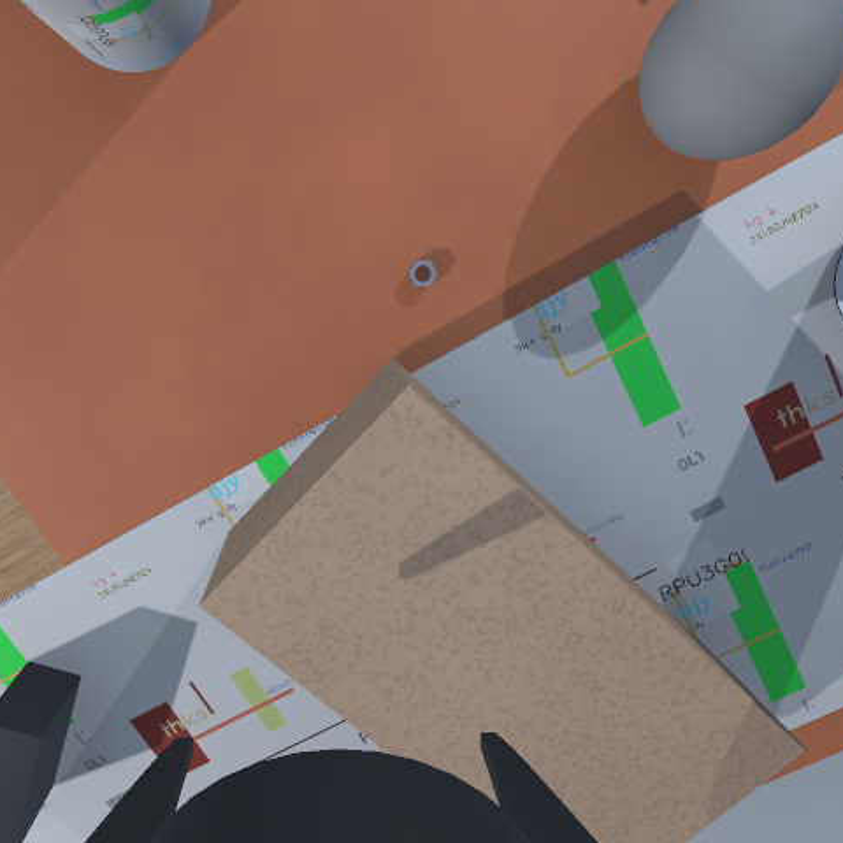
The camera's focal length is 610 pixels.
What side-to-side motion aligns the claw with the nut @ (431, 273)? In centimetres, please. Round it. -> right by 4 centimetres
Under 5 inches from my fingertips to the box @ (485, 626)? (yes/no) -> yes
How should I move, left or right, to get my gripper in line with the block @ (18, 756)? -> left
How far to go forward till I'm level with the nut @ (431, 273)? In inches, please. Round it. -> 4 inches
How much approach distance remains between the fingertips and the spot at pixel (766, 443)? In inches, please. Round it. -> 4 inches
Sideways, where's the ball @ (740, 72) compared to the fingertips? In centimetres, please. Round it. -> right by 12 centimetres
